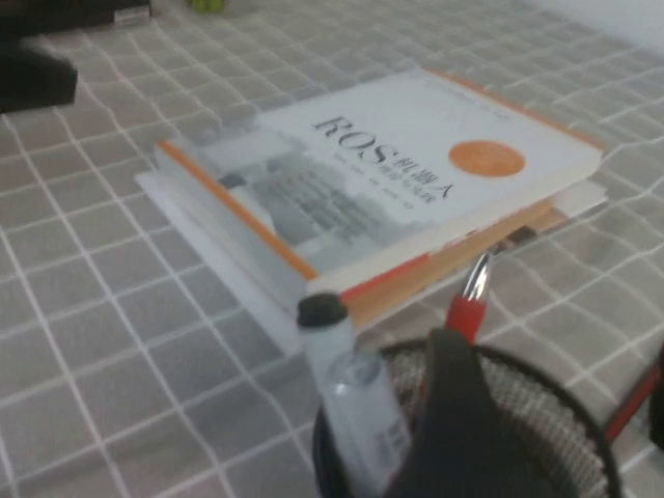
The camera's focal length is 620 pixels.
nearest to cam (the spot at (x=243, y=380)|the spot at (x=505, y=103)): the spot at (x=243, y=380)
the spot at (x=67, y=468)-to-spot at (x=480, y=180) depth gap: 0.129 meters
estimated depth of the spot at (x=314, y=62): 0.675 meters
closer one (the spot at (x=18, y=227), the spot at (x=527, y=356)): the spot at (x=527, y=356)
